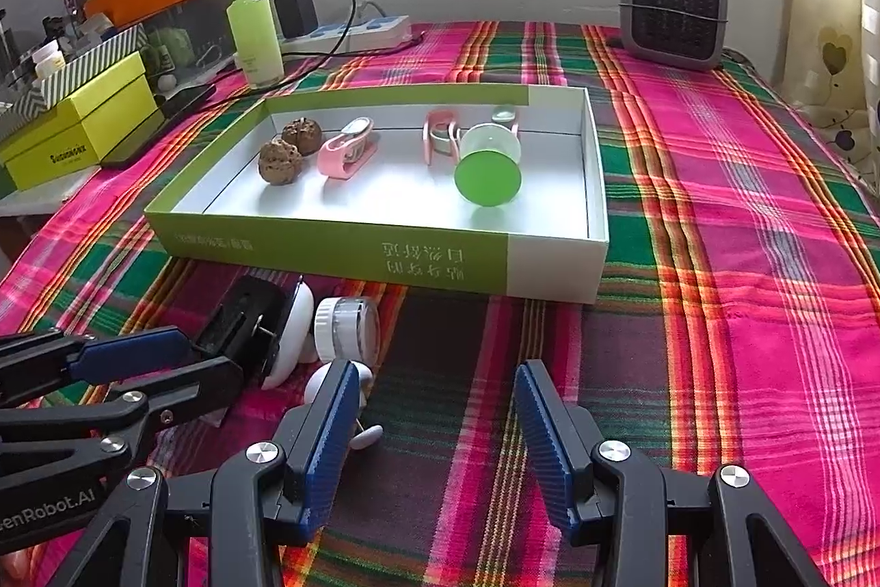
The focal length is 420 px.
If you removed whichever of the green disc or the phone is further left in the image, which would remain? Answer: the green disc
If every pixel's x is replaced by image width minus x, does the green disc then sit to the right or left of the phone? Answer: left
